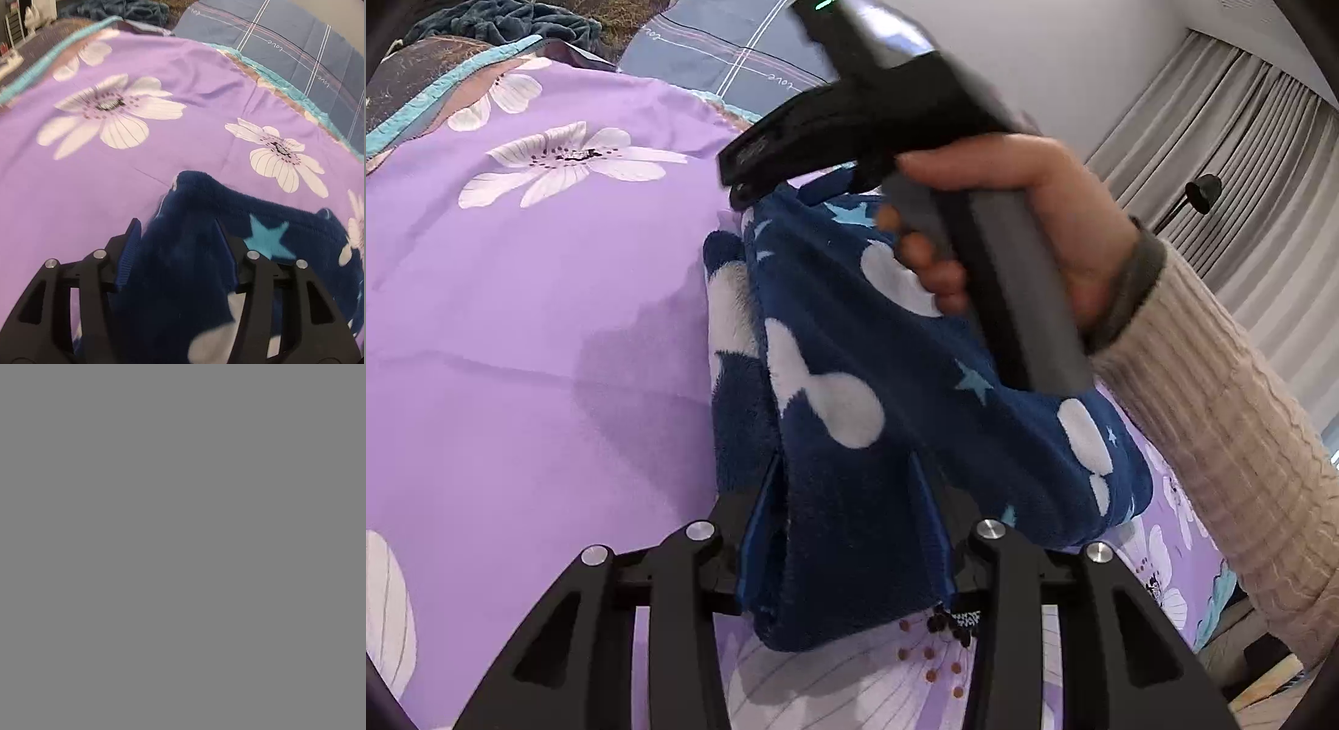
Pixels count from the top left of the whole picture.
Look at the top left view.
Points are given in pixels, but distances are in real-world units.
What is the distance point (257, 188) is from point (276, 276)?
154 millimetres

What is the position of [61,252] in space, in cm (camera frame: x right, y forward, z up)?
(-12.6, 13.8, -7.6)

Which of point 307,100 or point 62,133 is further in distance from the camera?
point 307,100

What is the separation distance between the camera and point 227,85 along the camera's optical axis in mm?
410

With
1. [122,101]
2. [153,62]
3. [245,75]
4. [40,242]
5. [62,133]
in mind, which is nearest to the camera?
[40,242]

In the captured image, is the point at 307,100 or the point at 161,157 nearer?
the point at 161,157

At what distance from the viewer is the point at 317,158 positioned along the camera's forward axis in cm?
31.0

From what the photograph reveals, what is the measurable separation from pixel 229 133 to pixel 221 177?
0.09 metres

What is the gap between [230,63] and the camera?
1.431 ft

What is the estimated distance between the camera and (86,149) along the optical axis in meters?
0.20

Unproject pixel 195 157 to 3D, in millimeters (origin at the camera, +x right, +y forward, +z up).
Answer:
(17, 215, 30)

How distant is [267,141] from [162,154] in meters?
0.21

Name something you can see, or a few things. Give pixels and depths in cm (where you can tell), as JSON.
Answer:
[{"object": "garment", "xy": [268, 213]}, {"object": "sheet", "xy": [91, 182], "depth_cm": 18.2}, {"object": "blue plaid quilt", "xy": [301, 42]}]

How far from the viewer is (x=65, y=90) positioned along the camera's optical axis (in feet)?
0.89

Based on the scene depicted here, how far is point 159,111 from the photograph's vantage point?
25.9 cm

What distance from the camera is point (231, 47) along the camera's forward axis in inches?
19.23

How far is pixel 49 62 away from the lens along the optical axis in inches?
11.30
